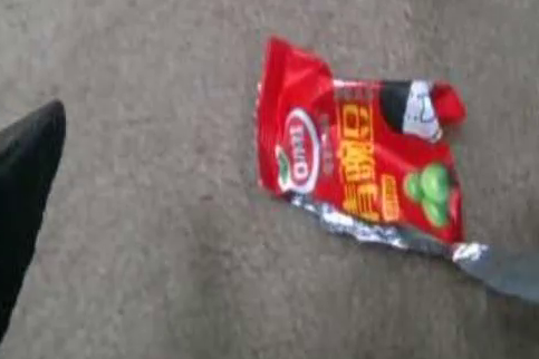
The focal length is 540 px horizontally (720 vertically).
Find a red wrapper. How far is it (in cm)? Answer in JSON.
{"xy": [355, 145], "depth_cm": 16.9}
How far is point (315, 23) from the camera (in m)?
0.203
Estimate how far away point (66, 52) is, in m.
0.193
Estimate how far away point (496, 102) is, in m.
0.192
